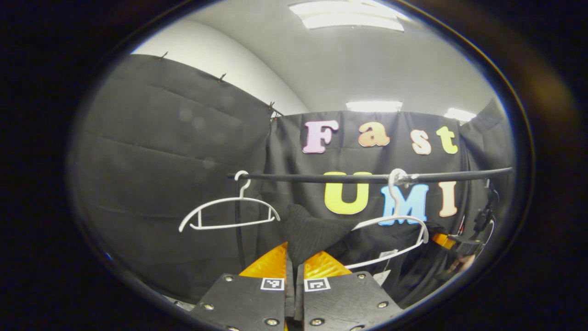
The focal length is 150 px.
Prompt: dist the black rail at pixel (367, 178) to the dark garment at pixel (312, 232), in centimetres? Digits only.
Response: 19.0

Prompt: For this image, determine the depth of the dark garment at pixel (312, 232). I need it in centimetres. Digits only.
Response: 12.7

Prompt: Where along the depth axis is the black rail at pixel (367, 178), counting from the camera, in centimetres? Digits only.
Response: 26.1

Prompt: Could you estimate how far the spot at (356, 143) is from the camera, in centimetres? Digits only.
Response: 105.4

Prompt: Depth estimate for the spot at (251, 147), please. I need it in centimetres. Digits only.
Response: 117.4

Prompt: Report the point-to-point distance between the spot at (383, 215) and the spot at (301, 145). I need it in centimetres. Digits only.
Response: 88.4

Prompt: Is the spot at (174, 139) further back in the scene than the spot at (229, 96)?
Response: no

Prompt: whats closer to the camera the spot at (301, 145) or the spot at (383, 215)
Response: spot at (383, 215)

